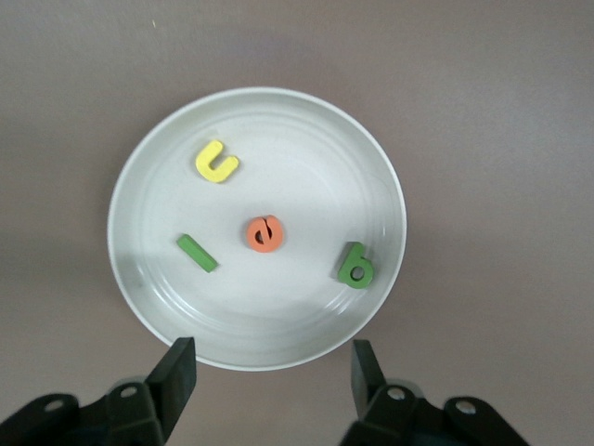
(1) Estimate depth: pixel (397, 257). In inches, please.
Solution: 10.2 inches
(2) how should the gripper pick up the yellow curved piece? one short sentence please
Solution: close the fingers gently across one of its arms and lift straight up.
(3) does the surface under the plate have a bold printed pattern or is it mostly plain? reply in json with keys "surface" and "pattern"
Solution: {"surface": "tabletop", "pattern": "mostly plain"}
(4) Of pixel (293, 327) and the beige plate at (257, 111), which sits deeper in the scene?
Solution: pixel (293, 327)
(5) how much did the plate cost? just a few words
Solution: can't tell from the photo
